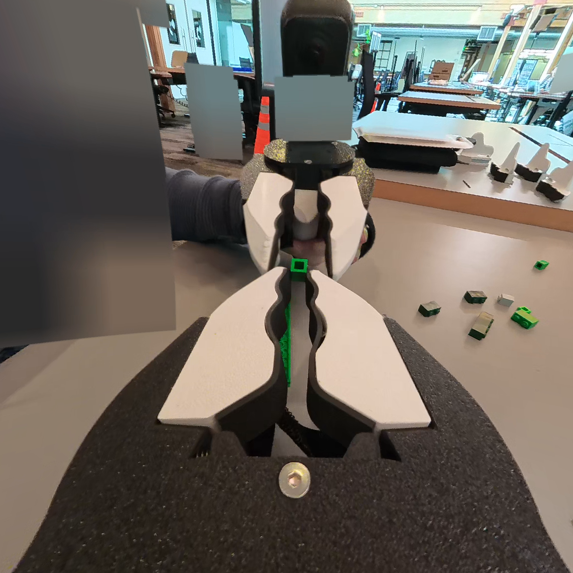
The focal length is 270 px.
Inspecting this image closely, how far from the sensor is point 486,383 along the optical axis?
188 millimetres

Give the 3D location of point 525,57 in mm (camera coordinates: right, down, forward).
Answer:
(4132, -3921, 4581)

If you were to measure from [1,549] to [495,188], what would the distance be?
0.648m

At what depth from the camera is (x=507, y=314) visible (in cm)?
24.7

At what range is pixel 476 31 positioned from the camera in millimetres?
4720

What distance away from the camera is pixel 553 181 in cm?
42.9

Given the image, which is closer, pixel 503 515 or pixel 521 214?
pixel 503 515

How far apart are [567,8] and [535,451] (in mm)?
7507

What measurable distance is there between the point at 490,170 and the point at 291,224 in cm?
53.1

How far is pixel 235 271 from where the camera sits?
11.45 inches

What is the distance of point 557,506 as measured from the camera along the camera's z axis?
132mm

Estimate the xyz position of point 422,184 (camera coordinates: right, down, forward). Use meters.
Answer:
(0.230, -0.170, 0.448)

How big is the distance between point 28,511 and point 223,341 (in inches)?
5.64

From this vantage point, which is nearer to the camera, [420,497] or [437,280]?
[420,497]

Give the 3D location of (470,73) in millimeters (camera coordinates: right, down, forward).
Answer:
(3326, -3818, 4830)

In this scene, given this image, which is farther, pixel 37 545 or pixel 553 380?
pixel 553 380

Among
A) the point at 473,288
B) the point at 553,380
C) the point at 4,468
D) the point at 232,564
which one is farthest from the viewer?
the point at 473,288

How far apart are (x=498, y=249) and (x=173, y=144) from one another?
4046 millimetres

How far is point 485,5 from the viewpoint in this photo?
4538mm

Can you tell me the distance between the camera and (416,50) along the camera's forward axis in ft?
15.907

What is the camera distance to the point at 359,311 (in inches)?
3.83

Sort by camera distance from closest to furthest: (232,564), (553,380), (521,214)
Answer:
(232,564)
(553,380)
(521,214)

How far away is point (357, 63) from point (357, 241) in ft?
18.616
